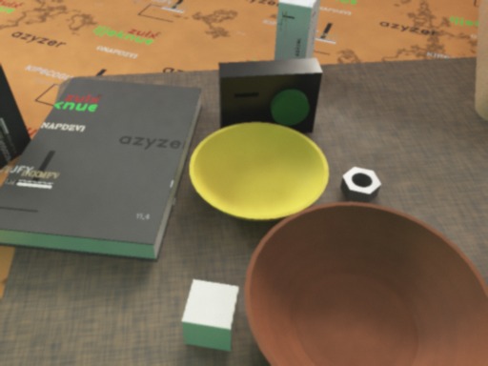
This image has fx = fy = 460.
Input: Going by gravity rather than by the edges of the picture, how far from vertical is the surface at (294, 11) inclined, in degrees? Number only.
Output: 0
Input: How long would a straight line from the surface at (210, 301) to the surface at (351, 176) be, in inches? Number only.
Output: 6
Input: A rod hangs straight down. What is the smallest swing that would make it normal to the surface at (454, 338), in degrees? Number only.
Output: 51
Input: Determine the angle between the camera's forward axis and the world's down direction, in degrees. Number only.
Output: 44
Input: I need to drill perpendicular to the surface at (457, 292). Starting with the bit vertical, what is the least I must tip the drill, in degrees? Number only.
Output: 58
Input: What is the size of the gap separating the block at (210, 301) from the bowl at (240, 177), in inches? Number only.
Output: 2
